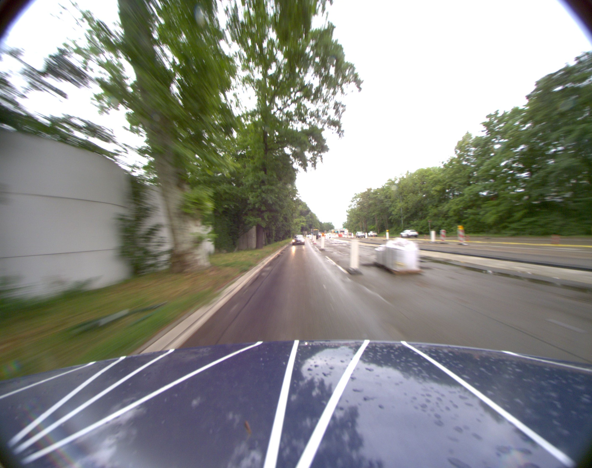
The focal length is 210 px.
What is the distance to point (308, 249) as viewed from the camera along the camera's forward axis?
2043 centimetres

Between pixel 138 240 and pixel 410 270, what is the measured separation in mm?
10214

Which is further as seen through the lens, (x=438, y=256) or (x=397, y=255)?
(x=438, y=256)

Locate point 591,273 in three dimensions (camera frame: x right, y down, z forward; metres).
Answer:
(9.40, 1.18, 6.63)

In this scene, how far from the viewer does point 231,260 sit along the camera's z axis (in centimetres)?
1244

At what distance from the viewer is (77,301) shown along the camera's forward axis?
545cm

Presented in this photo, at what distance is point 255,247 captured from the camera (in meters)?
25.2

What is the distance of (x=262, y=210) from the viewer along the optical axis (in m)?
18.9

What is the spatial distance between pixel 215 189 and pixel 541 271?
75.1 feet

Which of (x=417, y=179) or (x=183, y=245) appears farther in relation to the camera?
(x=417, y=179)

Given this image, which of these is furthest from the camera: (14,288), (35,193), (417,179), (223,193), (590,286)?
(417,179)

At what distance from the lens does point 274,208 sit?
1932 cm

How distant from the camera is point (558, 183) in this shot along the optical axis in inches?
740

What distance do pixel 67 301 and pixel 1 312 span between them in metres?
0.97

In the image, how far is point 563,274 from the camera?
6.88 metres

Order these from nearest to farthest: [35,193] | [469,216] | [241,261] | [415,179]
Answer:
[35,193]
[241,261]
[469,216]
[415,179]

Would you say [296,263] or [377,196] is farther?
[377,196]

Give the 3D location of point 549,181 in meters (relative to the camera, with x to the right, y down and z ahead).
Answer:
(22.14, -4.84, 18.24)

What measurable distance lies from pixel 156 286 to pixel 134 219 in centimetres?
353

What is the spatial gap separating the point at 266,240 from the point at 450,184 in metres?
34.1

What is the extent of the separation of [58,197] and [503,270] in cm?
1489

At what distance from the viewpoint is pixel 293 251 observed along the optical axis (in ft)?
69.2

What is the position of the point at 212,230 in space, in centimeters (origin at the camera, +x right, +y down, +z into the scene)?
(-685, -43, 1676)
